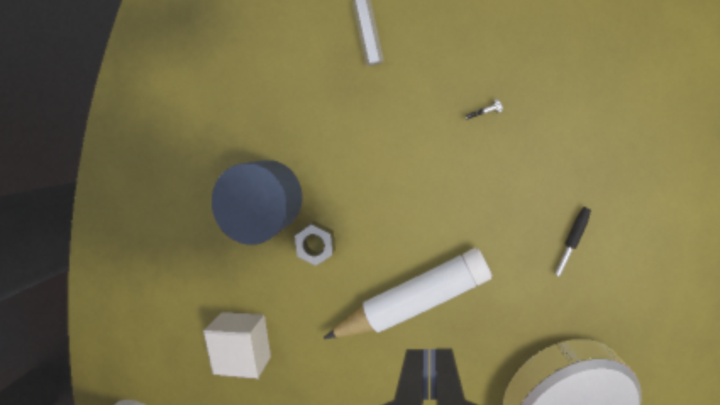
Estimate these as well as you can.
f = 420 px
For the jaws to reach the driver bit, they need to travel 31 millimeters to the left, 122 millimeters up and 98 millimeters forward.
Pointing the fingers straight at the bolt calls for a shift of 30 millimeters to the right and 82 millimeters up.
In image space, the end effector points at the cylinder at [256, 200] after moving up.
